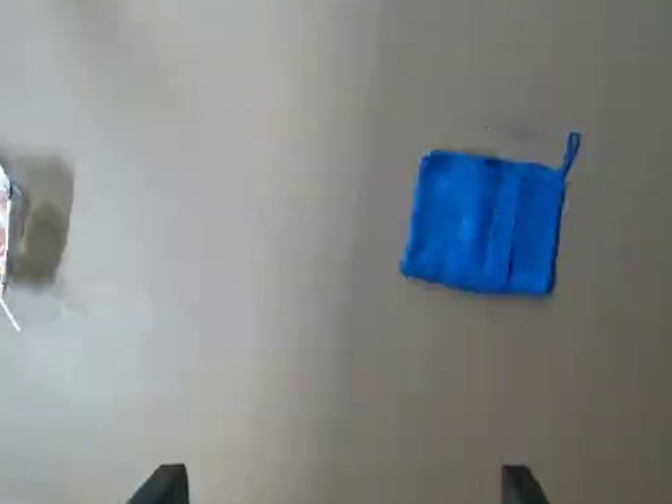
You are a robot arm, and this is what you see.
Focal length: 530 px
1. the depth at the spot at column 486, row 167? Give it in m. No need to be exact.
approx. 0.59m
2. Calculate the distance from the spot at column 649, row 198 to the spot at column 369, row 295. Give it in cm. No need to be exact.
approx. 34cm
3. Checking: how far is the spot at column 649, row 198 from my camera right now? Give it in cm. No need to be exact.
approx. 58cm
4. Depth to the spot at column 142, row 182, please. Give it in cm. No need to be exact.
approx. 64cm
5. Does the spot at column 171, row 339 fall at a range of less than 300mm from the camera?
no
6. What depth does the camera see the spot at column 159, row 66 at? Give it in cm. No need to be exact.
approx. 63cm
